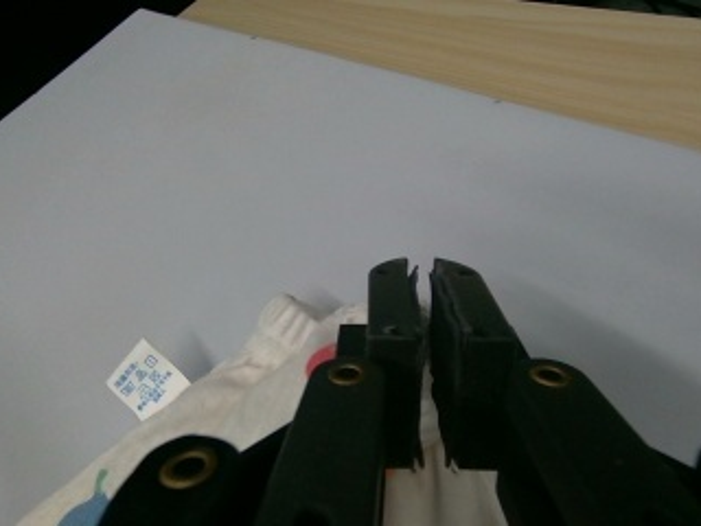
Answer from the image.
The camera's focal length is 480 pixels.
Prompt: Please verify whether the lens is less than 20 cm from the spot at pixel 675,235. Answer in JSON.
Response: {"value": true}

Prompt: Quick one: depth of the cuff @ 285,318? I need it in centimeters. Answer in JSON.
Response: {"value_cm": 13.7}

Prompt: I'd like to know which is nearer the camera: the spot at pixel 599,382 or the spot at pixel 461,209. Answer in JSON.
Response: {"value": "spot at pixel 599,382"}

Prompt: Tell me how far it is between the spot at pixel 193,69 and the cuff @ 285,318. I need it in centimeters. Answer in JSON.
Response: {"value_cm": 27.1}

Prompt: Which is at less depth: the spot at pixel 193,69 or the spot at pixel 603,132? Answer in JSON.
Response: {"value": "spot at pixel 603,132"}

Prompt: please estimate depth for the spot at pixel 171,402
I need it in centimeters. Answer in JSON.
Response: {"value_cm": 14.7}

